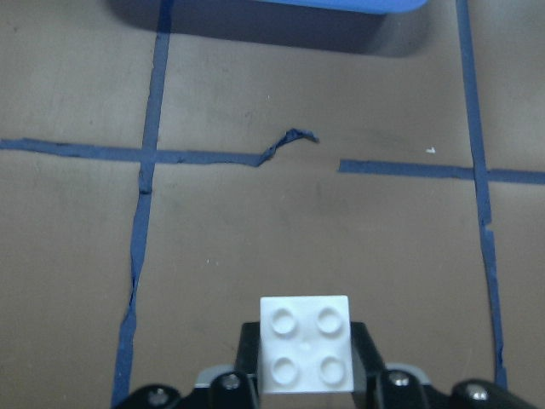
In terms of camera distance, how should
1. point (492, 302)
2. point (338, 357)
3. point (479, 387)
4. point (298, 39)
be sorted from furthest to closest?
point (298, 39) > point (492, 302) > point (338, 357) > point (479, 387)

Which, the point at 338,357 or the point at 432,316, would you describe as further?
the point at 432,316

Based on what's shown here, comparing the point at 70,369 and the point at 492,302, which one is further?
the point at 492,302

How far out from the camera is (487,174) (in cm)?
29.2

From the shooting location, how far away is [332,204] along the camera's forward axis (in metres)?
0.278

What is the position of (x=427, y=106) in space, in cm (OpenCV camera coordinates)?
(11.5, -7.3, 30.3)

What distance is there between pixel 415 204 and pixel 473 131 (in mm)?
78

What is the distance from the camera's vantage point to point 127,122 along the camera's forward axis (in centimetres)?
28.4

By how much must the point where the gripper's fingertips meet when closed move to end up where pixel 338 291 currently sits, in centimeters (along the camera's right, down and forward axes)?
(3.0, 0.0, 10.4)

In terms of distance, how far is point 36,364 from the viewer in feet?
0.789

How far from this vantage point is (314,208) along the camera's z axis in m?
0.277

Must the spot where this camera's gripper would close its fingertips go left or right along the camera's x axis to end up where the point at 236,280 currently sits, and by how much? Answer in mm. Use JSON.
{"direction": "left", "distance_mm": 38}

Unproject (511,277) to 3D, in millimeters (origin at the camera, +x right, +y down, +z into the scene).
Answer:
(163, 53, 274)

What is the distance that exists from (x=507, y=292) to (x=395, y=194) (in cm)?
10.1

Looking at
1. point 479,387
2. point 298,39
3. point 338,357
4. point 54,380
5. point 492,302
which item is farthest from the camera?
point 298,39

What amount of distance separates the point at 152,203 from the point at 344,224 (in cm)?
13.3

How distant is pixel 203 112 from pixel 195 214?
3.04 inches

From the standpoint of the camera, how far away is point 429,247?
0.904 feet

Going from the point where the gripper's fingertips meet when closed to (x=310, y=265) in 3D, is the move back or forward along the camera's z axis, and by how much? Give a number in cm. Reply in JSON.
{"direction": "forward", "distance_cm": 10.7}

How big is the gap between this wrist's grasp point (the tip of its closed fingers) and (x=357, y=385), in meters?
0.043

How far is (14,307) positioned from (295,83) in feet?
0.800

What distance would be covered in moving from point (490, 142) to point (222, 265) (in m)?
0.220

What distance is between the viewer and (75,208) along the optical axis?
0.872ft

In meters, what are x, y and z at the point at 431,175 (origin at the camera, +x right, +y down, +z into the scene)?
(0.113, -0.020, 0.289)

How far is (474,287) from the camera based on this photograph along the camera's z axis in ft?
0.887

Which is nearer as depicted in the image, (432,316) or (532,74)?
(432,316)

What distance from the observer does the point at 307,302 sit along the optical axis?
5.62 inches
